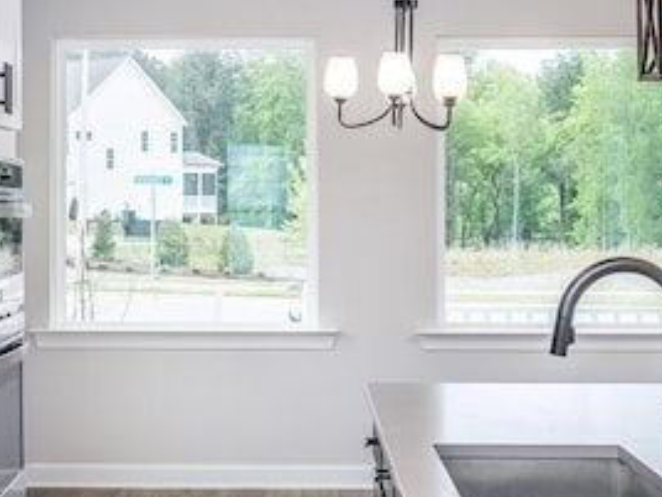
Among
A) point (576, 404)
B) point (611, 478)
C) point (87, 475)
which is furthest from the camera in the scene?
point (87, 475)

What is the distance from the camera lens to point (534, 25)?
20.6ft

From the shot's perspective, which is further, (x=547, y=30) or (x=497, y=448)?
(x=547, y=30)

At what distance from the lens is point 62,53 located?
20.4 ft

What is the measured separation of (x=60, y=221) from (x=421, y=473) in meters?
4.16

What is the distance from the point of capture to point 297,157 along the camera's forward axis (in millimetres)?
6354

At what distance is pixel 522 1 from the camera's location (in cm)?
627

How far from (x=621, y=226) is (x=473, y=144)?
821mm

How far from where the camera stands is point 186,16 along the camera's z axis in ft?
20.4

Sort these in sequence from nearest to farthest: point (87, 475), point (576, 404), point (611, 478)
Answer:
point (611, 478) → point (576, 404) → point (87, 475)

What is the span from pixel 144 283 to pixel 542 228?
1.98 metres

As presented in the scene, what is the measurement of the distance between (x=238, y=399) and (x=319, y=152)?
1273mm

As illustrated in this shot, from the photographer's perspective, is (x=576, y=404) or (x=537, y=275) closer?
(x=576, y=404)

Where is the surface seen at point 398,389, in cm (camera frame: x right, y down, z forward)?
(19, 39, 360)

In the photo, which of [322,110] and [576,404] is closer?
[576,404]

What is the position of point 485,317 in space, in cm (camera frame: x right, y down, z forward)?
(75, 34, 633)

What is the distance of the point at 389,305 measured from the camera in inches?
246

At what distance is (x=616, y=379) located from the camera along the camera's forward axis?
629 cm

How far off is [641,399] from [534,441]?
0.75 metres

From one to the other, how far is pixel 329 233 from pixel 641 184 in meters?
1.53

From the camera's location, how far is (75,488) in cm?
617

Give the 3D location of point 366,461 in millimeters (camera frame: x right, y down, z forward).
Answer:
(173, 1046, 6321)

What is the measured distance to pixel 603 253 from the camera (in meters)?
6.42
